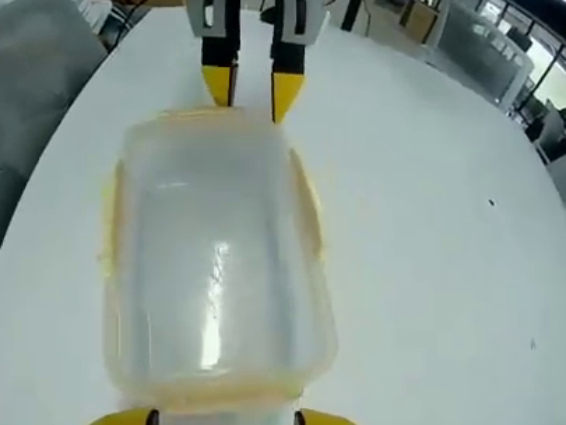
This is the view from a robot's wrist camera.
<question>I'd like the distance from the camera to the surface at (10, 382). (Unit: meters) Number only.</question>
<answer>0.113</answer>
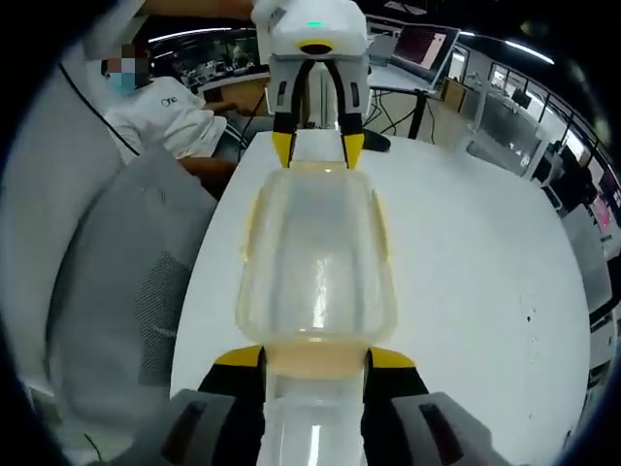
<question>I'd like the distance from the camera to the surface at (310, 389). (Unit: meters) Number only.</question>
<answer>0.190</answer>
